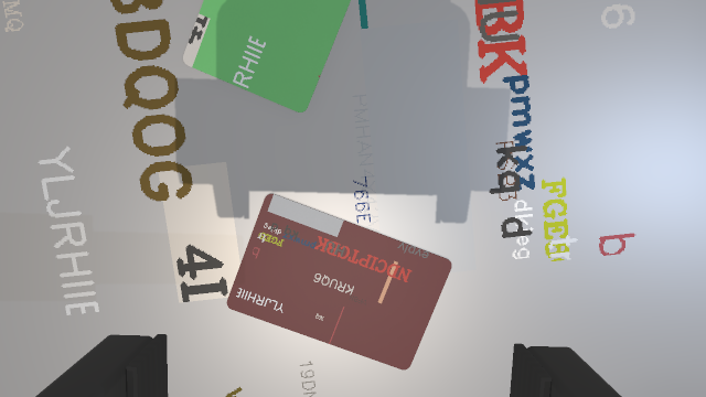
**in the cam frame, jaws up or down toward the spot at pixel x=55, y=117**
Up.

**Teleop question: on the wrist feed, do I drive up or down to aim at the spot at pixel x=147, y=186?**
Up.

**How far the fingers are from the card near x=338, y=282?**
10.2 cm.

